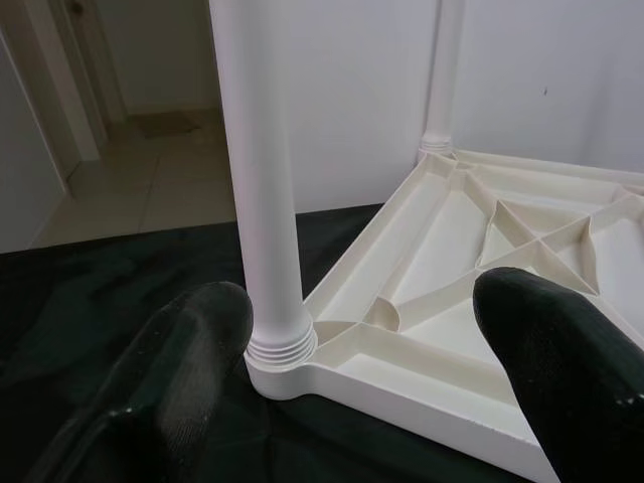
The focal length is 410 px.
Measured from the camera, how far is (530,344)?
79 millimetres

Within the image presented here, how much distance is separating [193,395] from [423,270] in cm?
36.9

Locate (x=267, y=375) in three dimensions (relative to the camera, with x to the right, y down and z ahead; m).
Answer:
(-0.043, 0.098, 0.300)

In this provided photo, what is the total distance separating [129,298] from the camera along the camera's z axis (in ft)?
1.390

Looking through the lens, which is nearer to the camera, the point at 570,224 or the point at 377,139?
the point at 570,224

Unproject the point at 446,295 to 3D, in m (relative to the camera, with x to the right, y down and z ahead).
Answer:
(0.107, 0.048, 0.365)

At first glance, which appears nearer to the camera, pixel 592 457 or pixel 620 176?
pixel 592 457

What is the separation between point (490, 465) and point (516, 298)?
0.759ft

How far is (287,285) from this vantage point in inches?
11.13

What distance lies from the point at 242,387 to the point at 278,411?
0.124 ft

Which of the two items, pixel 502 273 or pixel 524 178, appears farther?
pixel 524 178

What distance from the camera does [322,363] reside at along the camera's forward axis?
0.313m

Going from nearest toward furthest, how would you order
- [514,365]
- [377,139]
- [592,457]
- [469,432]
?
1. [592,457]
2. [514,365]
3. [469,432]
4. [377,139]

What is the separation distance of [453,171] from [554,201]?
0.131 metres

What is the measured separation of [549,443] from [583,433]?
0.037 feet

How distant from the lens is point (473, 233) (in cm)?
47.0

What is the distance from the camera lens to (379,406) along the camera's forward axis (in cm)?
28.0

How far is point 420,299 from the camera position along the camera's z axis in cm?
34.9

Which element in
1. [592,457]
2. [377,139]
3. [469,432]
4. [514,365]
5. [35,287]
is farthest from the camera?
[377,139]

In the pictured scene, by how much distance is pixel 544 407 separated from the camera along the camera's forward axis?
75mm

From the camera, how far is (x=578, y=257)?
1.427 feet

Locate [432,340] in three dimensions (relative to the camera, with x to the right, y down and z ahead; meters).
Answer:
(0.086, 0.080, 0.333)

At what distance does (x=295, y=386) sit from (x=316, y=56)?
0.400 metres
